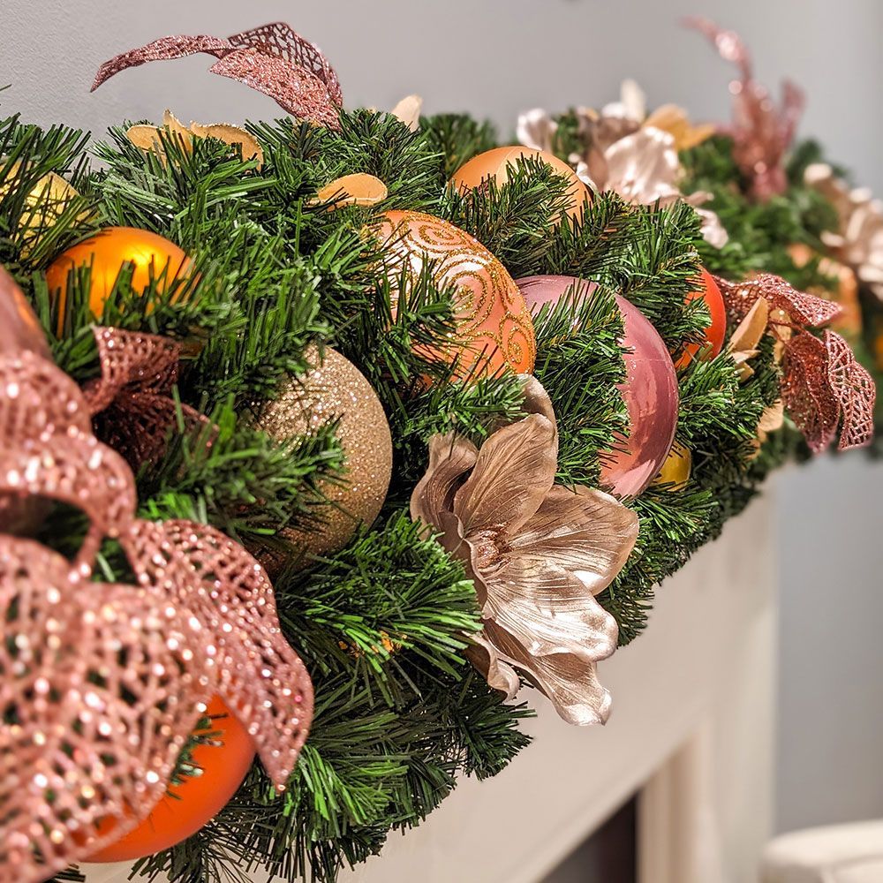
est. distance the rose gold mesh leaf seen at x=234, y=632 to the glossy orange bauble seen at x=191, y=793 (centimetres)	8
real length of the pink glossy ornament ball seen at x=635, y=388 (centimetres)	11
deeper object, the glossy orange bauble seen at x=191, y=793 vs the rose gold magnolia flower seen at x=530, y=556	rose gold magnolia flower
